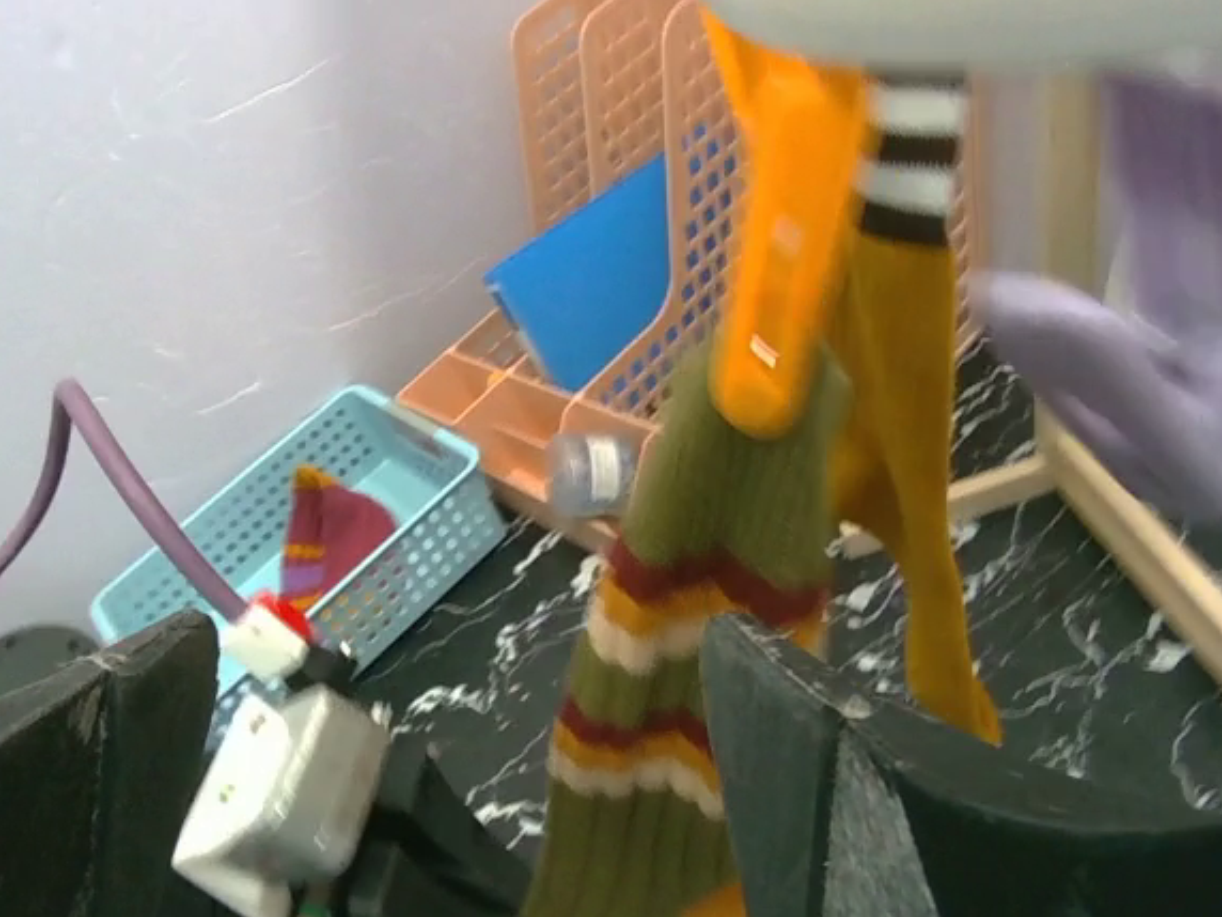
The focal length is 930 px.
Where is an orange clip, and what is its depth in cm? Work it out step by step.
Position in the image: (772, 210)
Opposite edges: (785, 54), (793, 418)
Span in pixels = √((793 − 785)² + (418 − 54)²) = 364 px
True span ≈ 6.3 cm
Depth = focal length × true span ÷ span in pixels = 930 × 6.3 ÷ 364 = 16.1 cm
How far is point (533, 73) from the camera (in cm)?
73.5
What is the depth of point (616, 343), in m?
0.724
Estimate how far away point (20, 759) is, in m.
0.088
